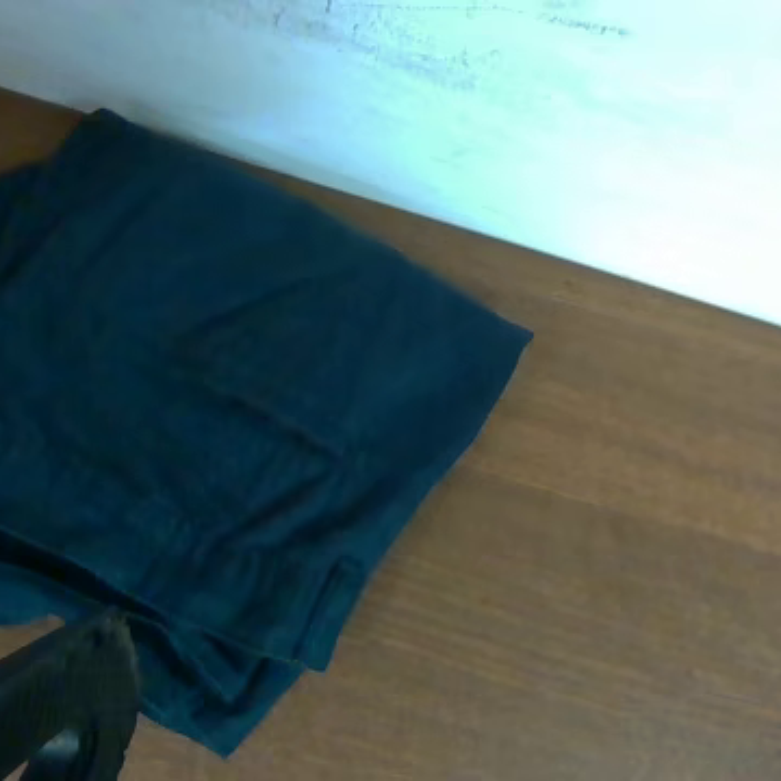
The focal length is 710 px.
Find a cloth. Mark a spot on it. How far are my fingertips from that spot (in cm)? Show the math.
Where the fingertips would meet: at (478, 641), depth: about 9.5 cm
Cloth: at (146, 419), depth: about 33.8 cm
Forward = object depth - fingertip depth = 33.8 - 9.5 = 24.3 cm
Right of the fingertips: about -16.2 cm
Down from the fingertips: about -2.0 cm
Distance = sqrt(forward^2 + right^2 + down^2) = sqrt(24.3^2 + (-16.2)^2 + (-2.0)^2) = 29.3 cm
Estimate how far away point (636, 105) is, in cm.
32.3
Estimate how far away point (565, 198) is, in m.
0.396
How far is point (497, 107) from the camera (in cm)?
34.5
